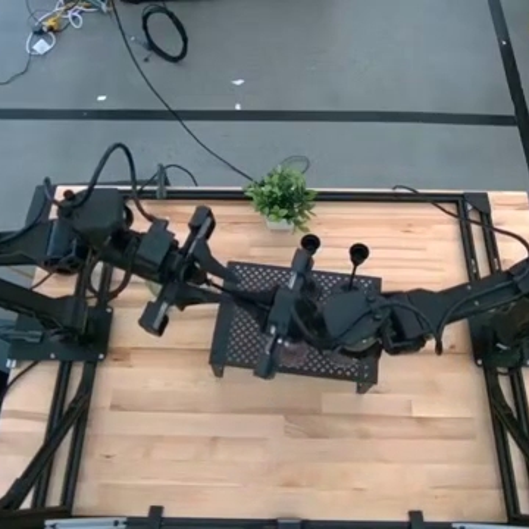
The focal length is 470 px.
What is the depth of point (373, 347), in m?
0.610
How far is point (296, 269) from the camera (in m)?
0.626
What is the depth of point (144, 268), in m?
0.581
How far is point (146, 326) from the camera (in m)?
0.578
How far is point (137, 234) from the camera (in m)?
0.630
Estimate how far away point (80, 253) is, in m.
0.602
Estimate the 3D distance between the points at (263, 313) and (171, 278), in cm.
13.0
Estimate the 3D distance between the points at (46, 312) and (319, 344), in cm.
54.9
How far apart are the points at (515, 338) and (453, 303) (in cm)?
35.9
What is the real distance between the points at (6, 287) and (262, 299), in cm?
47.8
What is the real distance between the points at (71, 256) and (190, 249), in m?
0.149
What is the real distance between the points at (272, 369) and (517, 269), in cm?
35.1
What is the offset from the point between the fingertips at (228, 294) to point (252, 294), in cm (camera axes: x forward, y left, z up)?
-1.7, -3.5, 0.1
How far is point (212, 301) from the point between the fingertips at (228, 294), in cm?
5.0
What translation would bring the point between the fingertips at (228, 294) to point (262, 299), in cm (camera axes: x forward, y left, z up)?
-2.6, -4.9, -0.4
